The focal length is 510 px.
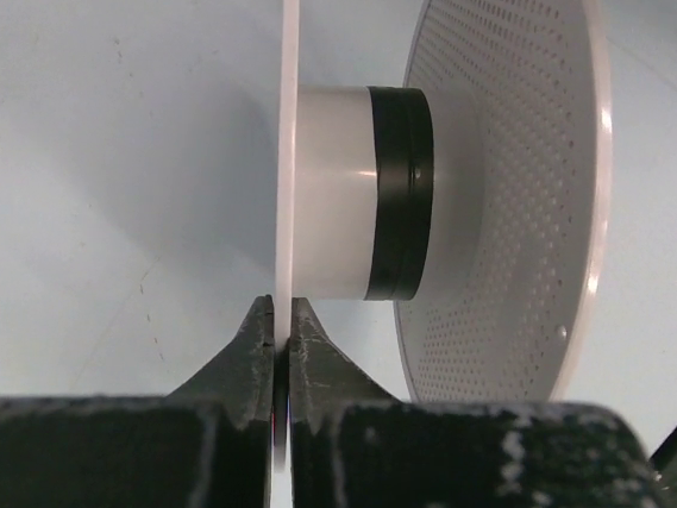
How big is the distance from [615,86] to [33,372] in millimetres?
415

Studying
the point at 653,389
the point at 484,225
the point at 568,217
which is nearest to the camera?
the point at 568,217

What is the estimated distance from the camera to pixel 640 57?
1.068ft

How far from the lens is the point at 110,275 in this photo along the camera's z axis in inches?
12.83

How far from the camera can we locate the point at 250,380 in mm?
85

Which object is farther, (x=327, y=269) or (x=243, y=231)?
(x=243, y=231)

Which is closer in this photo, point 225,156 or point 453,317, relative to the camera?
point 453,317

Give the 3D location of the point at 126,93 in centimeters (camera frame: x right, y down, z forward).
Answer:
(-14.2, -10.7, 32.7)

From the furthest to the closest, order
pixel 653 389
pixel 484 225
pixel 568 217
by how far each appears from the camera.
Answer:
pixel 653 389
pixel 484 225
pixel 568 217

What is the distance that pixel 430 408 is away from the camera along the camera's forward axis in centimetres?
3.5

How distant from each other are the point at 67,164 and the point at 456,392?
29.0cm

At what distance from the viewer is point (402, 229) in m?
0.167

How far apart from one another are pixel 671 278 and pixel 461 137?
23.2 cm

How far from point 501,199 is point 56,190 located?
0.970 feet

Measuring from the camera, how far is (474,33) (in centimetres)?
16.7

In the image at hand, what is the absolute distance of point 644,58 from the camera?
0.326 m

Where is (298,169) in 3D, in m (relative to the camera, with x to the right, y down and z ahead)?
(-0.013, -0.026, 0.158)

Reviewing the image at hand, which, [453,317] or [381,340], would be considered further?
[381,340]

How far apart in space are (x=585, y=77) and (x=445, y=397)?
0.105 meters

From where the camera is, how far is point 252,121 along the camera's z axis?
0.326 m

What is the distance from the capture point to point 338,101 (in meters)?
0.169

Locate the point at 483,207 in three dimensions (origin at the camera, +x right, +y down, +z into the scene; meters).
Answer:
(0.043, -0.014, 0.159)

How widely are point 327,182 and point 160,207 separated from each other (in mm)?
202
